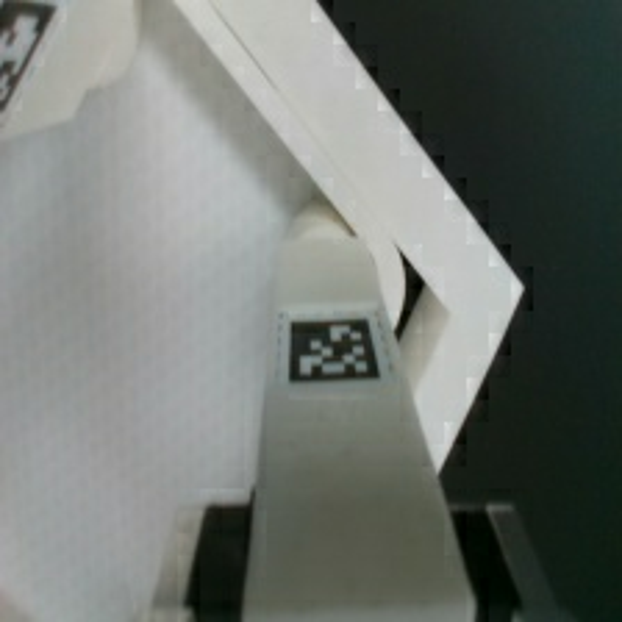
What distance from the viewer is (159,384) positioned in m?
0.192

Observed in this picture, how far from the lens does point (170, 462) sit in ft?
0.649

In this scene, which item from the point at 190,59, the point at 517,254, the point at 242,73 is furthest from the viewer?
the point at 517,254

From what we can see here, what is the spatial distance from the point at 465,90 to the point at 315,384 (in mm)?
125

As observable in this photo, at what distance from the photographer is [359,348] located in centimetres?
9.5

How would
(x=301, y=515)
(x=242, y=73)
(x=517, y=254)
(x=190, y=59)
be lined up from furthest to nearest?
(x=517, y=254) > (x=190, y=59) > (x=242, y=73) > (x=301, y=515)

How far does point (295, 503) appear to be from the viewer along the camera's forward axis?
0.223 ft

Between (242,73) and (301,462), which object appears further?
(242,73)

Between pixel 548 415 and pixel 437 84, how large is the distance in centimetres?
10.3

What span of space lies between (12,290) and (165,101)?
0.078 meters

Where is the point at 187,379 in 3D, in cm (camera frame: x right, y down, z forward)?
(-5.6, 1.8, 19.2)

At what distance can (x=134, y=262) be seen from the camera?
0.598 ft

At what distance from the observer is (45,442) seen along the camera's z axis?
193 mm

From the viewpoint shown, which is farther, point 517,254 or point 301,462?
point 517,254

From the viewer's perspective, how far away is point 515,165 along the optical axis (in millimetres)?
186

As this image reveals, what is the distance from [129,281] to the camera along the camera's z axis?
0.183 m

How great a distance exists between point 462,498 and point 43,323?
19.2 cm

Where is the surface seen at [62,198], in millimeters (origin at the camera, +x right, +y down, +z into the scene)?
(-101, -24, 177)

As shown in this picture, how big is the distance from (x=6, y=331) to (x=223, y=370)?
0.090 metres

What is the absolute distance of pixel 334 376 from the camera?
0.089 m

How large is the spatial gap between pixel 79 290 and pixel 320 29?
117 mm

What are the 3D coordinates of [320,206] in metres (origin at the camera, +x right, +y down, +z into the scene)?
(0.002, -0.022, 0.174)

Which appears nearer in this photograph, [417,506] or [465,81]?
[417,506]
